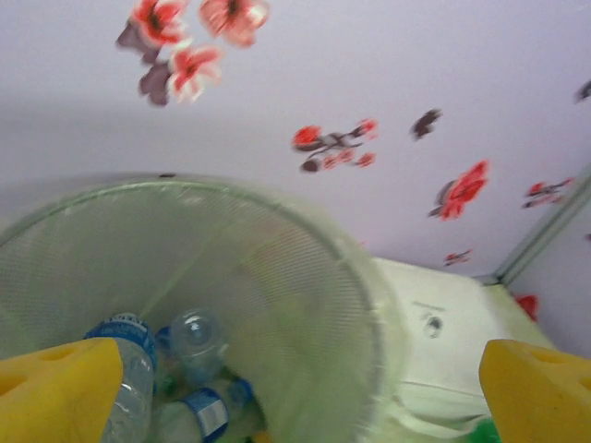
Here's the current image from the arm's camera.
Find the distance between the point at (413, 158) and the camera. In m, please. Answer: 0.501 m.
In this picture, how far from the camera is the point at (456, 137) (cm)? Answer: I'd say 50.3 cm.
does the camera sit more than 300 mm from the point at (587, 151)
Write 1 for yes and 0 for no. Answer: 1
